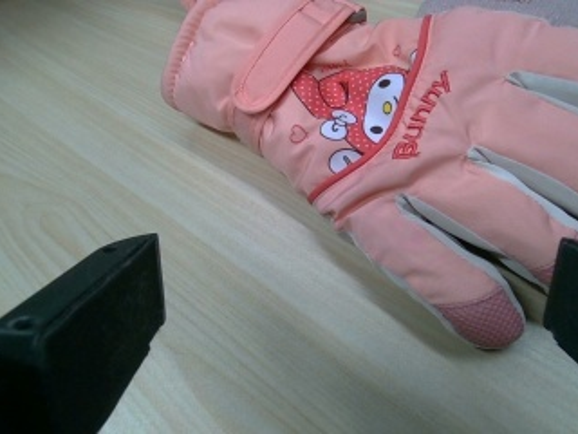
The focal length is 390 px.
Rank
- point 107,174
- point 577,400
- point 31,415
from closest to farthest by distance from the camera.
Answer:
point 31,415, point 577,400, point 107,174

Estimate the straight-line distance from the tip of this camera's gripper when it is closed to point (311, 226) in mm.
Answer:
55

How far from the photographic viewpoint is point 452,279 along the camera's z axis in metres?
0.12

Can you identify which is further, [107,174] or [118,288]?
[107,174]

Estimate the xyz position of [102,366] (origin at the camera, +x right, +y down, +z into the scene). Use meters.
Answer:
(-0.032, 0.026, 0.069)

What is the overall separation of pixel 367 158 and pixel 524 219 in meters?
0.06

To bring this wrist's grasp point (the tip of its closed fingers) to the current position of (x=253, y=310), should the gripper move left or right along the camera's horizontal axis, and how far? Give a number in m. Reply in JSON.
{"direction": "left", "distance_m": 0.029}

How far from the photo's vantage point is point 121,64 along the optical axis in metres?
0.26

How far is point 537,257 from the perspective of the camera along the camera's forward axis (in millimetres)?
116

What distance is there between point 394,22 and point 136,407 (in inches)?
6.93

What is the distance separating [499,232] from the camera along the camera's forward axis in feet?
0.39

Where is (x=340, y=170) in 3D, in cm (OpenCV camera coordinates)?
(1.9, -1.7, 14.3)

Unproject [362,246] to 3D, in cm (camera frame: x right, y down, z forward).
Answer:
(2.6, 1.0, 13.7)

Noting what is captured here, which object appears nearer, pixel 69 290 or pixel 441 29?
pixel 69 290

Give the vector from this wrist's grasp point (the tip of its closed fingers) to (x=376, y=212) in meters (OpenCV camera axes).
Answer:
(0.014, -0.008, 0.023)

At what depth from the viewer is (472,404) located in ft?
0.39

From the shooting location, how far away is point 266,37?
16.0 cm

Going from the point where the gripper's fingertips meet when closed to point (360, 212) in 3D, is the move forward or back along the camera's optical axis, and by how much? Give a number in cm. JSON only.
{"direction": "forward", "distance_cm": 2.6}

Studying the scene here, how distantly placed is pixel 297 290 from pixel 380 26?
11.1cm

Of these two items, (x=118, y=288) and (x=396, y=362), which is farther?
(x=396, y=362)

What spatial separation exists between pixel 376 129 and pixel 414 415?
9.9 cm

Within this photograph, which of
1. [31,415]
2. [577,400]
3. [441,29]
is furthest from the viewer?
[441,29]

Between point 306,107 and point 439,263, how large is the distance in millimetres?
77

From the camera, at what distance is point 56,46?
28.5 cm

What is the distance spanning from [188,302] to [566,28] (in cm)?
16.9

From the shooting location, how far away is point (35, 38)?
11.68 inches

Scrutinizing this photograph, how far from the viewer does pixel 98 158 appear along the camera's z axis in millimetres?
215
